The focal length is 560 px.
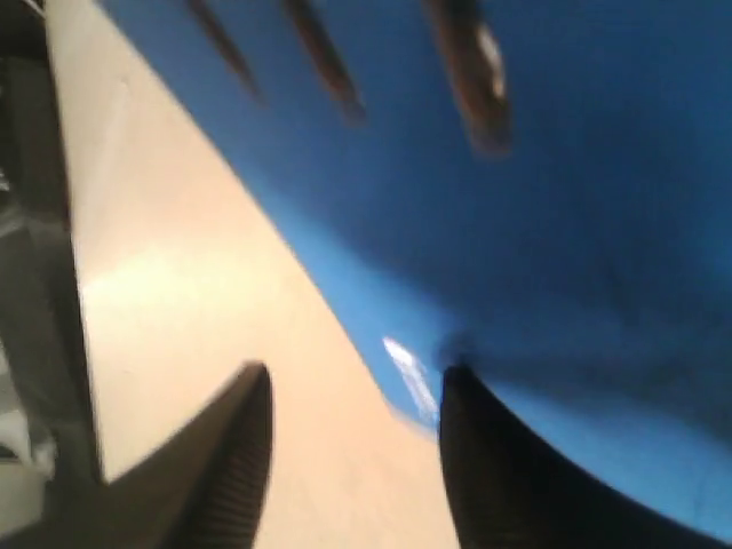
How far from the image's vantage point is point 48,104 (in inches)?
15.20

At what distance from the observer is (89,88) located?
36.6 cm

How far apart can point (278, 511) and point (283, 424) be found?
0.117 feet

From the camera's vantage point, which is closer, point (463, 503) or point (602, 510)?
point (602, 510)

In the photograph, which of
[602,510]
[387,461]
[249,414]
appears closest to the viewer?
[602,510]

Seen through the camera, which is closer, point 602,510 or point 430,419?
point 602,510

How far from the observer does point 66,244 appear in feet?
1.199

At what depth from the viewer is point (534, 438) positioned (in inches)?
3.29

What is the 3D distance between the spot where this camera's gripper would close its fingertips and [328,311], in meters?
0.104

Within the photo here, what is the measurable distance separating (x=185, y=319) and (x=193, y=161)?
0.262ft

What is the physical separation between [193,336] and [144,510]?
22.1 cm

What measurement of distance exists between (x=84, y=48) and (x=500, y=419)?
384 millimetres

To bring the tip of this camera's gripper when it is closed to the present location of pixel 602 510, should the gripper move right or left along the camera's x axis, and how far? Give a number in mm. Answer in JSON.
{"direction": "right", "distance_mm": 28}

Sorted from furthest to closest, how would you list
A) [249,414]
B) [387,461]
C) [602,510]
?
[387,461] → [249,414] → [602,510]

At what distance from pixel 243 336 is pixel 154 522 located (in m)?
0.194

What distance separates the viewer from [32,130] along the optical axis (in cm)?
36.8

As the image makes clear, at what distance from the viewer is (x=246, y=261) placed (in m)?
0.256

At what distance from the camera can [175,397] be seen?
0.288m

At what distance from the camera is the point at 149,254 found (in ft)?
1.018

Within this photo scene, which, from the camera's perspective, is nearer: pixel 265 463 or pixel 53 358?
pixel 265 463

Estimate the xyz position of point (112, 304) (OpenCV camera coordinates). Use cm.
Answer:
(-14.8, 3.2, 33.5)

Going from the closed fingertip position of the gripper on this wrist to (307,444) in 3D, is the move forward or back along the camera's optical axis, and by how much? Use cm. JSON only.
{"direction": "forward", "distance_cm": 10.7}

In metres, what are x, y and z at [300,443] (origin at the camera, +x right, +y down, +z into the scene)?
(-0.026, 0.078, 0.230)

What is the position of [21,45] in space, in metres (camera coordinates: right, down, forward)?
(-0.237, -0.142, 0.393)

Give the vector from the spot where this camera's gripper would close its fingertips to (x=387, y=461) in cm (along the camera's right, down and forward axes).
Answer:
(0.9, 4.3, 8.1)

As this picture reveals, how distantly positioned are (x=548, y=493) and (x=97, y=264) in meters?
0.335

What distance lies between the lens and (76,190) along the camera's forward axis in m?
0.372
